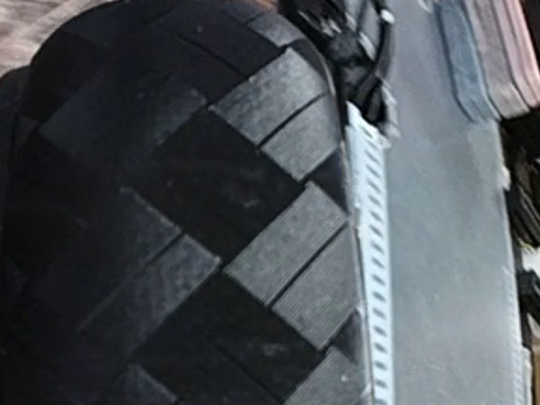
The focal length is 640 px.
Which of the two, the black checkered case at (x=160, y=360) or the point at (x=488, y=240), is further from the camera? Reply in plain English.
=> Of the black checkered case at (x=160, y=360) and the point at (x=488, y=240), the more remote from the camera is the point at (x=488, y=240).
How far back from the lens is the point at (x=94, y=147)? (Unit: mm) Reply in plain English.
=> The distance between the lens and the point at (x=94, y=147) is 101 millimetres.
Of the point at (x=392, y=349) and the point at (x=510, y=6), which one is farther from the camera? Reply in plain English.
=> Comparing how far the point at (x=510, y=6) and the point at (x=392, y=349) are from the camera, the farther is the point at (x=510, y=6).
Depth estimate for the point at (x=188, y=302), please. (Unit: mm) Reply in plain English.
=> Seen from the camera, the point at (x=188, y=302) lies at a depth of 88 millimetres.
